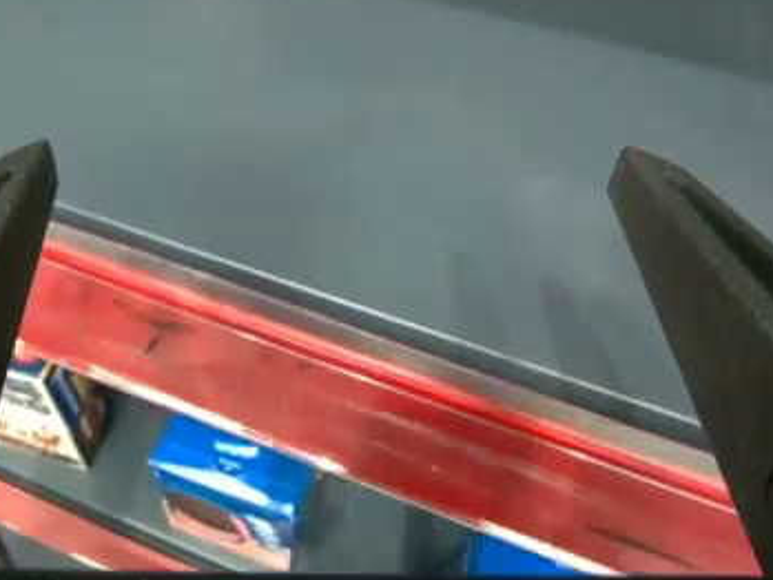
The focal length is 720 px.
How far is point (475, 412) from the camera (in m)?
0.16
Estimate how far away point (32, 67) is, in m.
0.23
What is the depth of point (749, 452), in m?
0.09
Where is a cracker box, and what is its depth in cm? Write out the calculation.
Position in the image: (233, 488)
Edges: (151, 458), (298, 519)
Size in pixels = sqrt((298 - 151)**2 + (519 - 458)**2) = 159 px
Real size ~ 9.8 cm
Depth = focal length * real size / size in pixels = 720 * 9.8 / 159 = 44.4 cm
